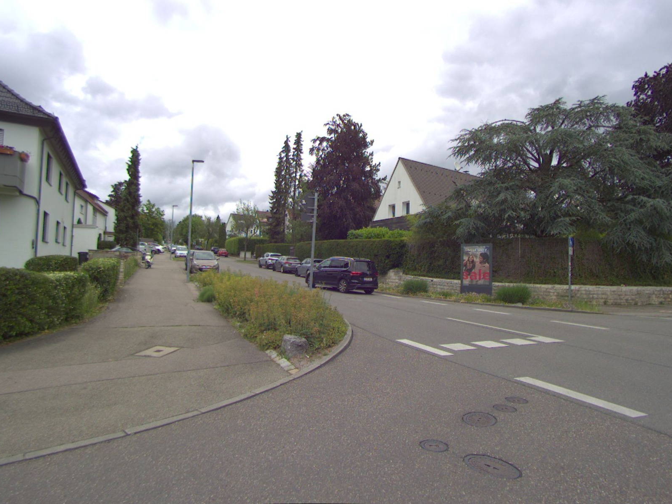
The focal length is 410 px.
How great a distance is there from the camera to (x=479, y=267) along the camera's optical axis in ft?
64.2

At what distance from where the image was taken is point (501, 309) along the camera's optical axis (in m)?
13.9

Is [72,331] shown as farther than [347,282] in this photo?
No

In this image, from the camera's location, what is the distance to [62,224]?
86.2 ft

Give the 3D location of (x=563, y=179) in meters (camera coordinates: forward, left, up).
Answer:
(19.28, -10.29, 3.16)

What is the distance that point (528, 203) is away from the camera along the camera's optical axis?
23.2 m

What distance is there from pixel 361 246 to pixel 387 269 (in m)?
3.20

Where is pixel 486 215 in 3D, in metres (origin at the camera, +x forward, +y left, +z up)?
(23.23, -8.23, 1.94)

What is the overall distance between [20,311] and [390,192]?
36.5 m

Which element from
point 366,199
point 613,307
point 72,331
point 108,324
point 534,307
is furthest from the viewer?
point 366,199

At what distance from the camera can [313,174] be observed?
5490cm

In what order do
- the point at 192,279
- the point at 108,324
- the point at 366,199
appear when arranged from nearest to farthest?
the point at 108,324 < the point at 192,279 < the point at 366,199

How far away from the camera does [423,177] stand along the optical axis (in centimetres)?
4054

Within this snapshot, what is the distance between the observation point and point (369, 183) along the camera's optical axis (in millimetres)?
54531

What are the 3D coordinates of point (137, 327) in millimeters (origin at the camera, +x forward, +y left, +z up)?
(8555, 4221, -1531)

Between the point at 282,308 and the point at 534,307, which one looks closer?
the point at 282,308

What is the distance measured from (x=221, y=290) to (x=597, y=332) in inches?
357

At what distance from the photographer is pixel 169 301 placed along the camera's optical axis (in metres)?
12.9

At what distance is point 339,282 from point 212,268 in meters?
6.95

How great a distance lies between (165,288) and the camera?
1669 centimetres

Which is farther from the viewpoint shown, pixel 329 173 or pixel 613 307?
pixel 329 173

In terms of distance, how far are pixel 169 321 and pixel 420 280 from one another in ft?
43.9

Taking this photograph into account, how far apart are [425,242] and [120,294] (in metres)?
17.4
